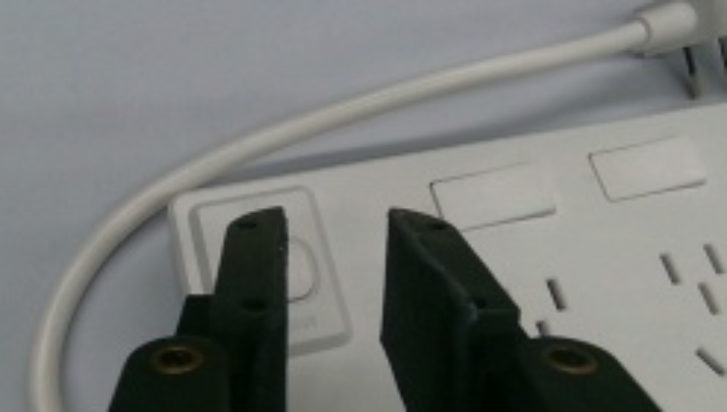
how much further back is the power strip at (610, 289) compared to the surface at (457, 351)
In cm, please.
About 7.5 centimetres.
Can you tell how far the surface at (192, 392) is from the camera? In cm, please.
About 6.7 centimetres.
Find the depth of the surface at (101, 54). In cm, please.
About 18.4 centimetres.
Going by depth from the camera, is the surface at (169, 60) the nearer one relative to the surface at (19, 213)? Answer yes or no.
No.
dist the power strip at (610, 289) to the surface at (457, 351)? In cm, please.
About 8.8 centimetres.
